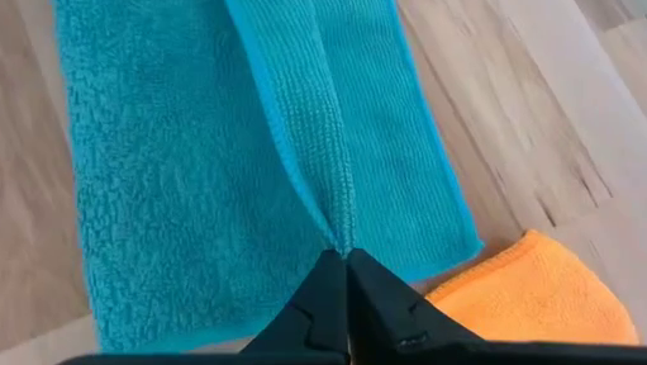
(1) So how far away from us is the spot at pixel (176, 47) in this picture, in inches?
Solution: 6.9 inches
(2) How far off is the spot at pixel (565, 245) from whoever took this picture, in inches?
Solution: 7.7 inches
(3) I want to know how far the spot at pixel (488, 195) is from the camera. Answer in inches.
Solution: 7.6 inches
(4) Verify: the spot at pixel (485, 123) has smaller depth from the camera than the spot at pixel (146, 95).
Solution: no
